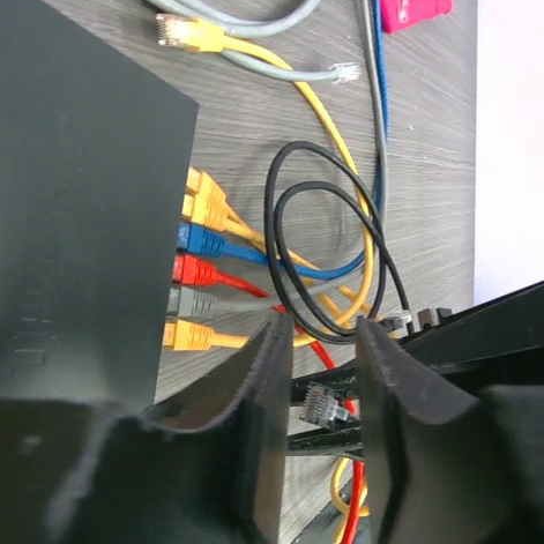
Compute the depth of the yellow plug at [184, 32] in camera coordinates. 18.9 cm
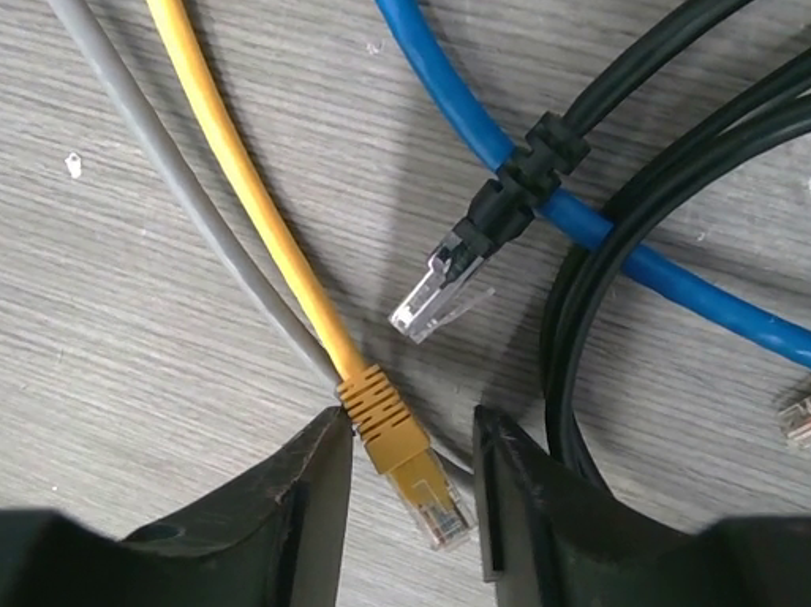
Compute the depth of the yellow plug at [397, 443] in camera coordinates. 13.7 cm
